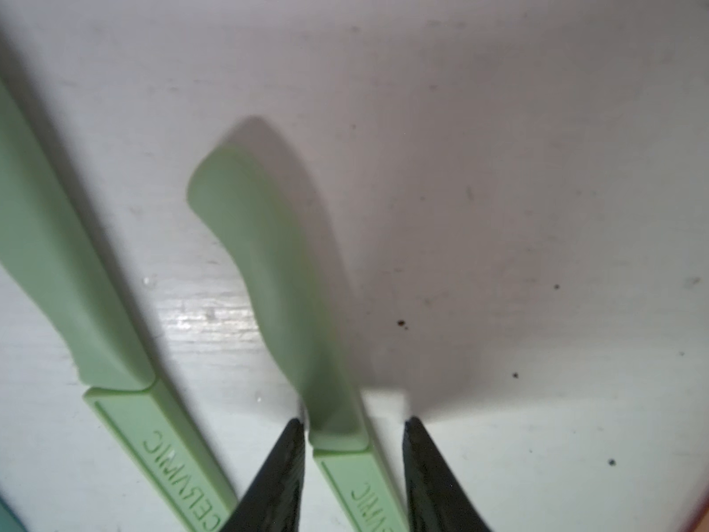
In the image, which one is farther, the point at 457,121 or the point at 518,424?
the point at 518,424

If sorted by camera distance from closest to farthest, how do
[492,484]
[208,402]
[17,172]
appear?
[17,172] < [208,402] < [492,484]

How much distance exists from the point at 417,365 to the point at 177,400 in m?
0.074

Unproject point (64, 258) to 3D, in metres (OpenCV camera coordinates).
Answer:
(-0.065, -0.002, 0.066)

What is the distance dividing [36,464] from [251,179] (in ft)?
0.385

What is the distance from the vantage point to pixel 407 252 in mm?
77

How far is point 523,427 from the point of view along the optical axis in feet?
0.336

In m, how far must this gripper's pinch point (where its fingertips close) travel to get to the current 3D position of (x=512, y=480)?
0.066

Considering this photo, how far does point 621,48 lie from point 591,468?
12.6 cm

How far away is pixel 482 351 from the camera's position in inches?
3.55

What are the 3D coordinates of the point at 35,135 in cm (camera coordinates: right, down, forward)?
(-6.6, -2.5, 6.0)

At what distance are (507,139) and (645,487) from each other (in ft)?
0.461

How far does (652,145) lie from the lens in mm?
70

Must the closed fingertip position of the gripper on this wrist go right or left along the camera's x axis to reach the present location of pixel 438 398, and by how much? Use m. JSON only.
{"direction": "right", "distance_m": 0.028}

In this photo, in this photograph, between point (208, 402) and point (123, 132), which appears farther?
point (208, 402)

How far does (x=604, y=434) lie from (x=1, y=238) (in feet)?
0.584

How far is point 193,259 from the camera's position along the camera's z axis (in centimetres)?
7.4

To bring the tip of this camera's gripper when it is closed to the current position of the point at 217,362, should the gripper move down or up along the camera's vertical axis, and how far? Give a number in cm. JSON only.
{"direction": "up", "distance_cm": 2.4}

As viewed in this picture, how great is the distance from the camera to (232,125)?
0.063m

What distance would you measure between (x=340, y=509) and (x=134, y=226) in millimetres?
114

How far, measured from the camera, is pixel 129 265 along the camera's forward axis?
0.074m

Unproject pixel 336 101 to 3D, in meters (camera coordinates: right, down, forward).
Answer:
(-0.004, -0.032, 0.063)

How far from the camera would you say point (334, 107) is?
0.063 meters

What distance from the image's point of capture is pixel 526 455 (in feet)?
0.352

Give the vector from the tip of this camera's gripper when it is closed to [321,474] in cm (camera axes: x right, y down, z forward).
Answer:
(-1.0, 1.3, 0.1)

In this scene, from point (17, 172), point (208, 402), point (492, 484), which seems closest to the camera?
point (17, 172)
